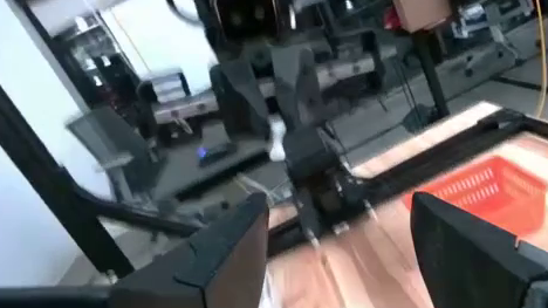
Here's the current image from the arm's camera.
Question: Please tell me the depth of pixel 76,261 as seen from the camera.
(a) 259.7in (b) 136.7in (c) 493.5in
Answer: (b) 136.7in

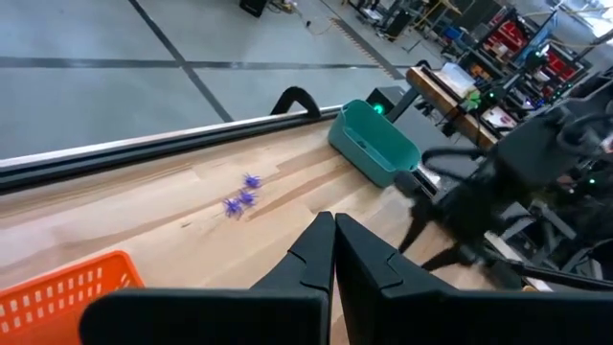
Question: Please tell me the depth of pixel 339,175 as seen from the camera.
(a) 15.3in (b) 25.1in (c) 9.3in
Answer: (b) 25.1in

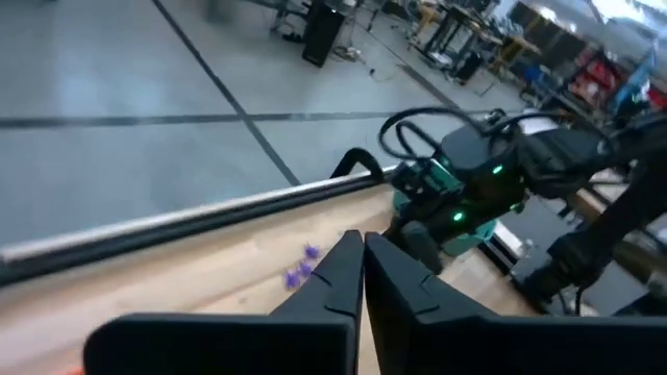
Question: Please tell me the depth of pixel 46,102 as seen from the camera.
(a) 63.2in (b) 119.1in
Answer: (a) 63.2in

